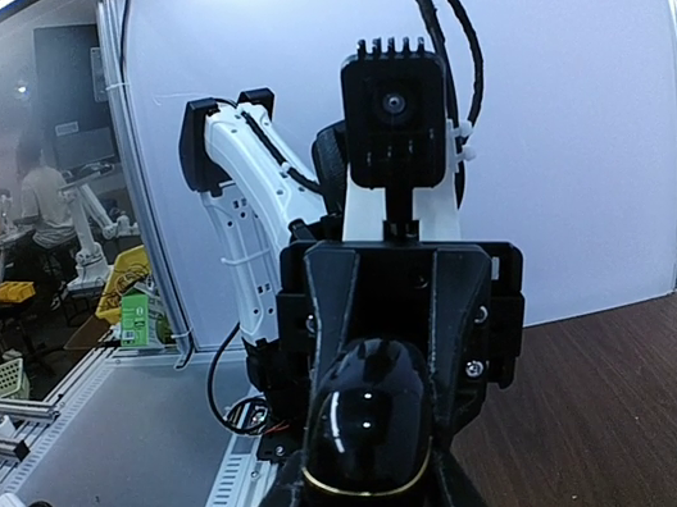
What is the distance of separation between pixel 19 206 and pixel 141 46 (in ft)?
10.415

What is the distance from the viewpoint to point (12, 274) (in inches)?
111.32

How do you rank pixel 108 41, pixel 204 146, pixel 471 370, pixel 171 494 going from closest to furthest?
pixel 471 370
pixel 204 146
pixel 171 494
pixel 108 41

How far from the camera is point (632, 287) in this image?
28.44 inches

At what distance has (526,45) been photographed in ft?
1.954

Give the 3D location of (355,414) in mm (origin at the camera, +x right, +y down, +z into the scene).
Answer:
(3, 26, 66)

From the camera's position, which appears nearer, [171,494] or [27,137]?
[171,494]

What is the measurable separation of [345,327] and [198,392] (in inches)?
25.78

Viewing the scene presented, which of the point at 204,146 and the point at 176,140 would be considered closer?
the point at 204,146

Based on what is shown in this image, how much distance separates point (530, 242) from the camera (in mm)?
708

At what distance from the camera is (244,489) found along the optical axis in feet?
1.548

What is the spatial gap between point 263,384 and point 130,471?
9.59 inches

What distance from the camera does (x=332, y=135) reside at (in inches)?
9.75

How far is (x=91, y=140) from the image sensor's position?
0.766 metres

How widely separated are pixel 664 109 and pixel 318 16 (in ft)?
2.085

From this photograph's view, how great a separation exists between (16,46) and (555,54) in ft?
13.784

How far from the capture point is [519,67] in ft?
1.998

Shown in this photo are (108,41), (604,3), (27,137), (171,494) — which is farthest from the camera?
(27,137)

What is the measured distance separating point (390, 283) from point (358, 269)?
1.8cm

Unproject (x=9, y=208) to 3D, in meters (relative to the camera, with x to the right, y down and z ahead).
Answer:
(-2.704, -0.342, 2.854)

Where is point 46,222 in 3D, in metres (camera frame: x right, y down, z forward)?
(-2.311, -0.226, 2.907)

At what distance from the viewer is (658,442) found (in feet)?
1.258

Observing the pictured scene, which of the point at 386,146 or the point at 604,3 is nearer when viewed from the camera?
the point at 386,146
